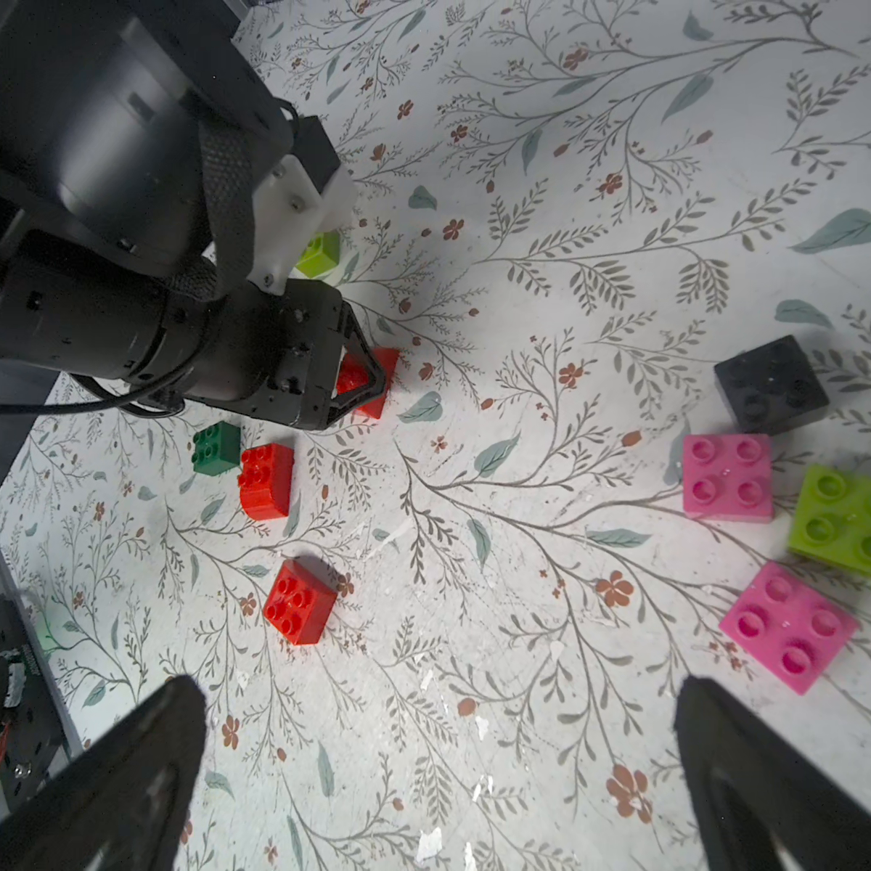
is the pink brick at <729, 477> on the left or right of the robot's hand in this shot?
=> right
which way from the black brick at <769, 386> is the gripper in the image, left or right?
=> left
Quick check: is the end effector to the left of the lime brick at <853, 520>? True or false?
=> true
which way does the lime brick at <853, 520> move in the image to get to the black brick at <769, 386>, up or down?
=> up
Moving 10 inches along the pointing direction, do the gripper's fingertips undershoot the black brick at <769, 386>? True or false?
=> false
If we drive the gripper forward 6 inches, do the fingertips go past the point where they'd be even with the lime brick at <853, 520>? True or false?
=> true
